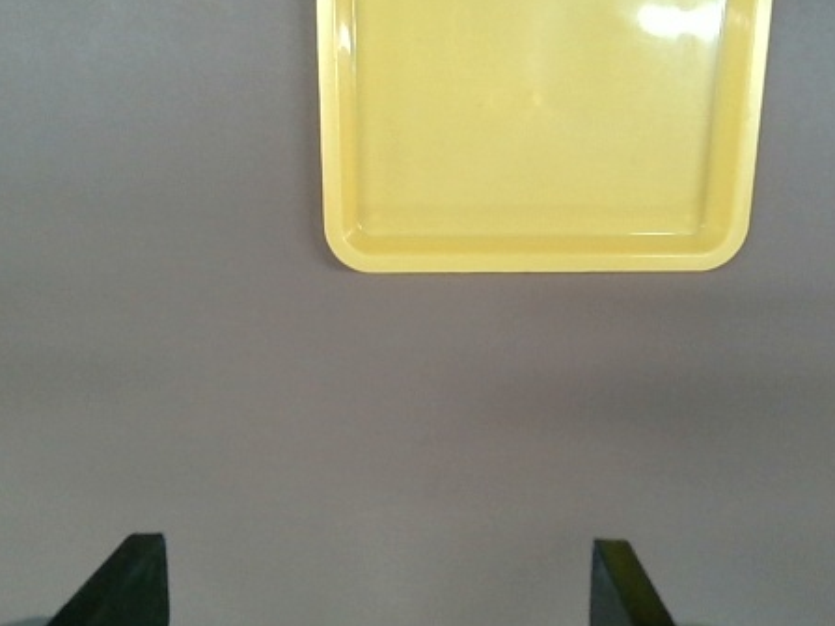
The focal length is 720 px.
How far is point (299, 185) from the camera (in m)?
0.58
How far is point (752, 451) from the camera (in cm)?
64.4
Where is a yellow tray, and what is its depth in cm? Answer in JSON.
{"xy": [541, 82], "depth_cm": 56.3}
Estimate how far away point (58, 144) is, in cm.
56.3
